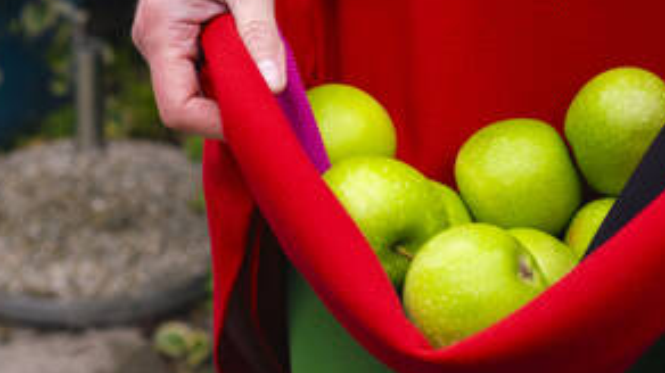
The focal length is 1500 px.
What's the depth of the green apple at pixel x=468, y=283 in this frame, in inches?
29.5in.
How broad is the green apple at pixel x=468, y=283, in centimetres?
6.9cm.
